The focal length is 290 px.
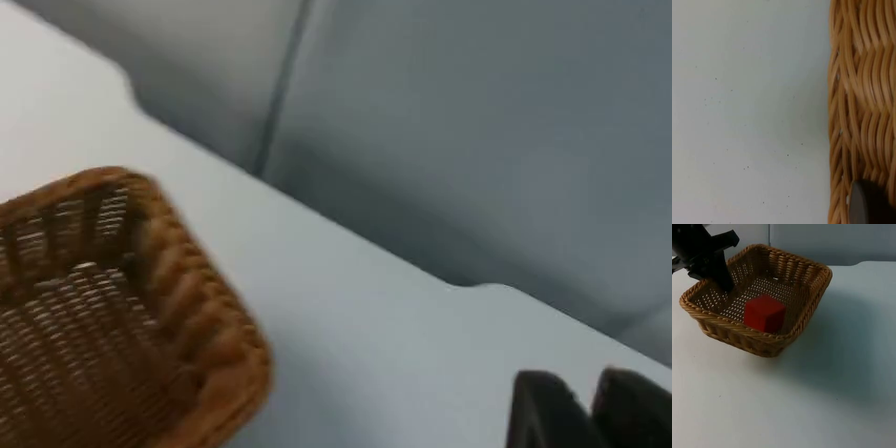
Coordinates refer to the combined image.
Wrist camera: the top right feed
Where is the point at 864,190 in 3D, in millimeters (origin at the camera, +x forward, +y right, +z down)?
(105, 29, 28)

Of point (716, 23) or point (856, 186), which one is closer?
point (856, 186)

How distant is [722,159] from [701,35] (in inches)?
3.08

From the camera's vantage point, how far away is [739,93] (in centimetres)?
18.4

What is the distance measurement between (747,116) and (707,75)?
1.46 inches

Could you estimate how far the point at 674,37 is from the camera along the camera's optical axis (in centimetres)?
16.2

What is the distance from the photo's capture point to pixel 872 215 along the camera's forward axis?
0.287ft

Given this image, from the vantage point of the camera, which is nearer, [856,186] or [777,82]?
[856,186]

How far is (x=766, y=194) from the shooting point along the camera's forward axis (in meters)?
0.200

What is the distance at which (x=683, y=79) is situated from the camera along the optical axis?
0.167 m

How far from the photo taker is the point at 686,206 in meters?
0.178

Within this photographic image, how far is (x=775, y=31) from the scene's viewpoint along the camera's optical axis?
7.45 inches

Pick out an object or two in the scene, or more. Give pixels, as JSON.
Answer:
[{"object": "basket wall", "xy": [875, 93]}]

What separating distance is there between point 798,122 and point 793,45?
5.2cm

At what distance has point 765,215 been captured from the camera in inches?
7.93

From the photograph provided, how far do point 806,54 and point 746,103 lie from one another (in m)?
0.051

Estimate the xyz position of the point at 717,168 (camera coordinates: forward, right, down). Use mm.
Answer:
(185, -43, 36)
